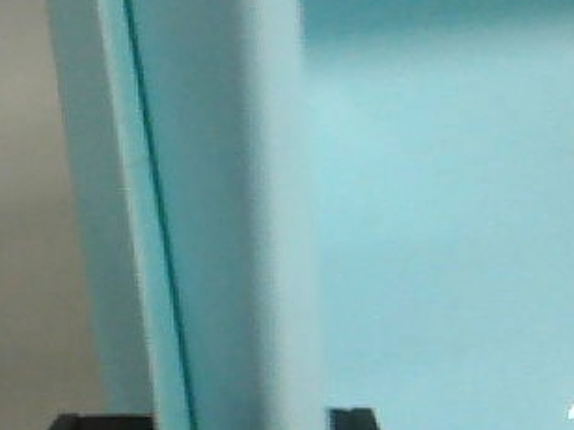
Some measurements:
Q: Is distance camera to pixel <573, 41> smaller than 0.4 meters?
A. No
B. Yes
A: B. Yes
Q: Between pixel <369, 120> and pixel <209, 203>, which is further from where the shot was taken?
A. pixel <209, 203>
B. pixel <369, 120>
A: B. pixel <369, 120>
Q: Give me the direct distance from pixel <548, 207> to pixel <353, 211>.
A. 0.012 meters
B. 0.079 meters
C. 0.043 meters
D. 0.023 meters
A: C. 0.043 meters
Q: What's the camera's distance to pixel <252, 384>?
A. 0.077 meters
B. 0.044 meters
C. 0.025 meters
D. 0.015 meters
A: A. 0.077 meters
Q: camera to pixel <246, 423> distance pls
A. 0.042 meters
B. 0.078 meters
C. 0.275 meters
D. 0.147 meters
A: B. 0.078 meters
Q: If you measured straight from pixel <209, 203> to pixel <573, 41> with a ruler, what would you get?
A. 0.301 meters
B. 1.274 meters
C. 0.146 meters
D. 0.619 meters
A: C. 0.146 meters
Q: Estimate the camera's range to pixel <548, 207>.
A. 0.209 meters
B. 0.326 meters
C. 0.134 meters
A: A. 0.209 meters
